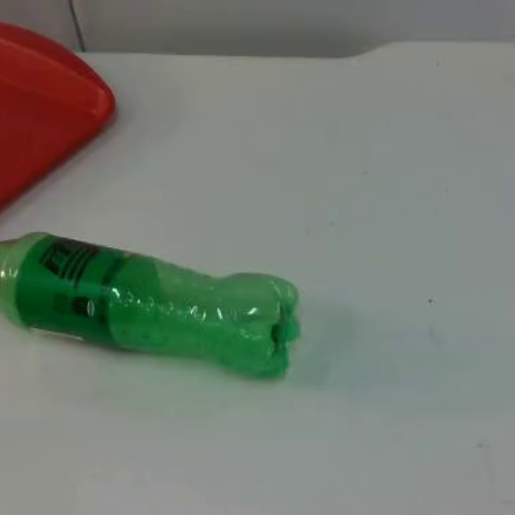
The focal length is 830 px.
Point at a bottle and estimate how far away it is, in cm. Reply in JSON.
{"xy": [117, 298], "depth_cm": 46.7}
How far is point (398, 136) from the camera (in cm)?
64.3
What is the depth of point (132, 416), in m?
0.479
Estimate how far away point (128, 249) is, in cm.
57.2
